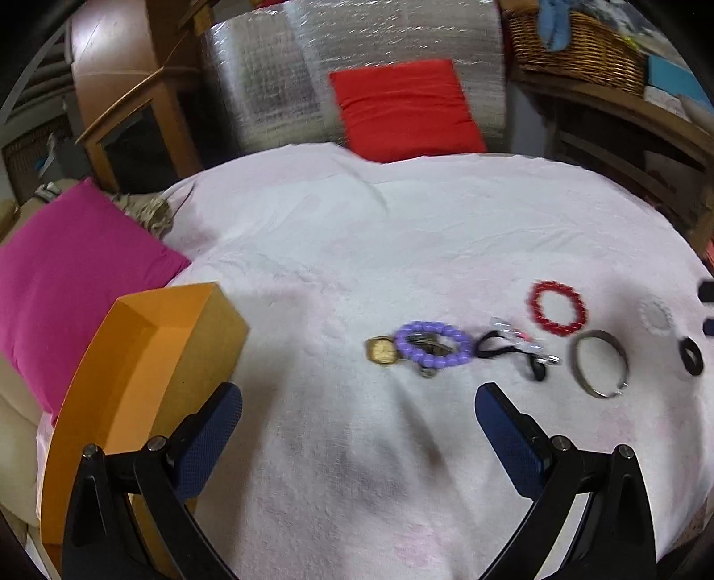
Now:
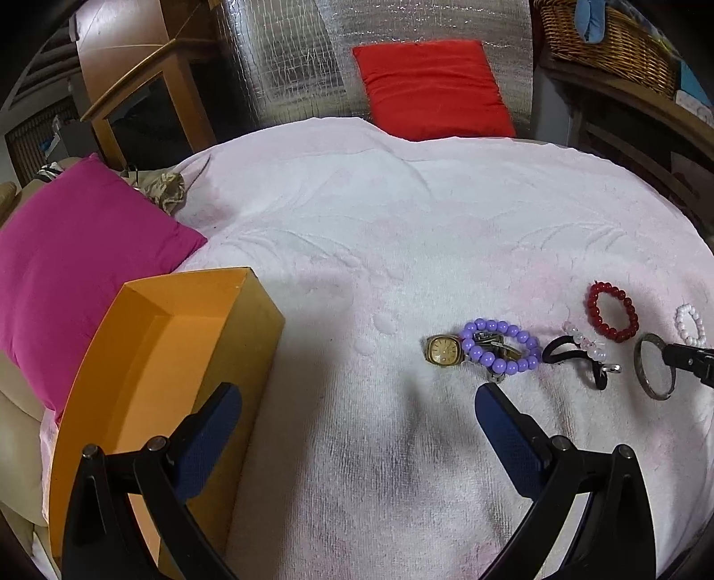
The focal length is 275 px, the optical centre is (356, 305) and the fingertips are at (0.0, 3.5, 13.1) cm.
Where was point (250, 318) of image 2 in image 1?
[217, 328]
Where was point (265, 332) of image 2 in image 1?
[230, 340]
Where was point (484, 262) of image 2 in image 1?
[425, 271]
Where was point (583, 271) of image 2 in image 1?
[526, 272]
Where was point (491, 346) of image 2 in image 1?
[424, 345]
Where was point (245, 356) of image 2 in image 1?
[211, 360]
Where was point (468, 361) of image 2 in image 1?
[403, 358]
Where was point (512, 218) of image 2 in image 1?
[461, 229]
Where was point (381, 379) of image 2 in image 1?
[326, 375]
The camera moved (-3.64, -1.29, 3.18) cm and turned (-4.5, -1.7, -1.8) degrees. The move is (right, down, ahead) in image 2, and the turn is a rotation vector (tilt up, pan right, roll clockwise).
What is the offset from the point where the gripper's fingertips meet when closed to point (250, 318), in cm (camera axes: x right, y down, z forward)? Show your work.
Match in image 1: (217, 328)
Lens distortion: too large to triangulate
Depth by eye ≈ 17.3 cm
Right of the camera ≈ -7.0 cm
Down from the camera ≈ 0.9 cm
From the fingertips = (right, down, depth) - fingertips = (-7.0, 0.9, 17.3) - (0.0, 3.5, 13.1) = (-7.0, -2.6, 4.2) cm
Between the fingers? no
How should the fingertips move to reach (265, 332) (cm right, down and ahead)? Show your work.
Match in image 1: (230, 340)
Lens distortion: too large to triangulate
Depth by eye ≈ 19.2 cm
Right of the camera ≈ -6.6 cm
Down from the camera ≈ 1.9 cm
From the fingertips = (right, down, depth) - fingertips = (-6.6, 1.9, 19.2) - (0.0, 3.5, 13.1) = (-6.6, -1.6, 6.1) cm
Between the fingers? no
